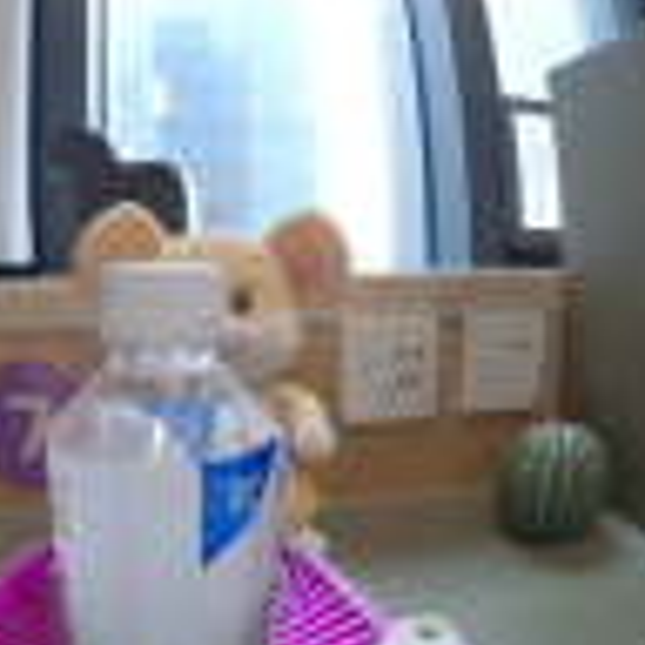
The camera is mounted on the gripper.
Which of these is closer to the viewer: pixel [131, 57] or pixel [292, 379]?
Pixel [292, 379] sits closer.
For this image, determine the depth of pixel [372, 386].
Looks like 0.500 m.
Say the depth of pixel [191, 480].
Estimated at 0.099 m.
